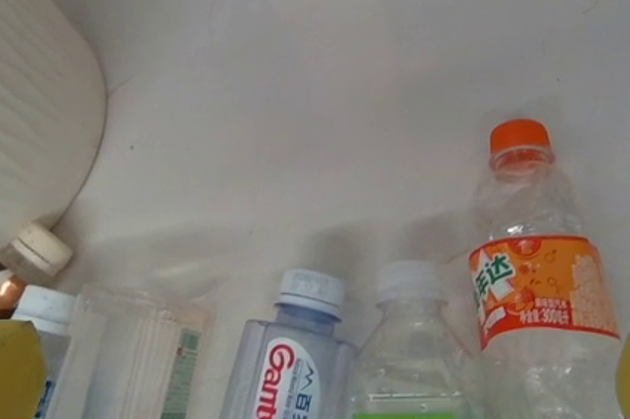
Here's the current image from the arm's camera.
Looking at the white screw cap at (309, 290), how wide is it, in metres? About 0.017 m
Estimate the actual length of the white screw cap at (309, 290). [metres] About 0.031 m
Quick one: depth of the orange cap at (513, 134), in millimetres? About 301 mm
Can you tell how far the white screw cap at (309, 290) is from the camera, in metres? About 0.276 m
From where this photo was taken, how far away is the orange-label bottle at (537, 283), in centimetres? About 24.4 cm
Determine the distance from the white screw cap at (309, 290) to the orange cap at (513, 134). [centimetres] About 13.1 cm
